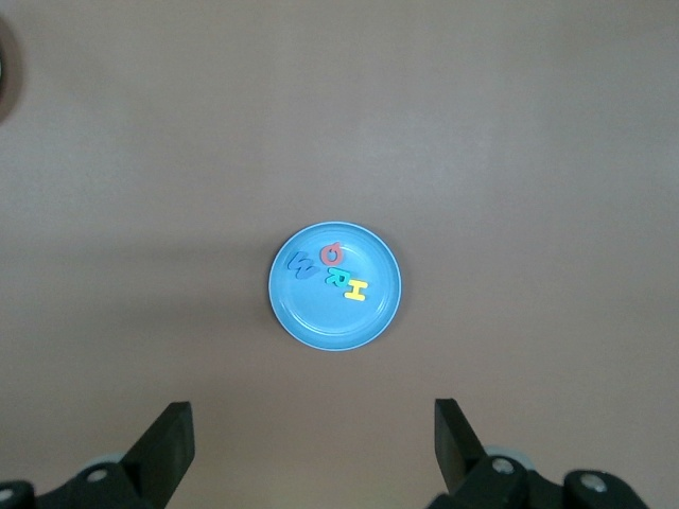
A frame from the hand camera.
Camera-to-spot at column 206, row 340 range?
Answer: 64.2 cm
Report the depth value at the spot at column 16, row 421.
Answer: 65.6 cm
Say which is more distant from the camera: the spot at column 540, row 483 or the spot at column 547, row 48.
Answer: the spot at column 547, row 48
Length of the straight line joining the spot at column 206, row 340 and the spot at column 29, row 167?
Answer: 36.7 cm
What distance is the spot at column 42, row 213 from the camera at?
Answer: 61.1 cm
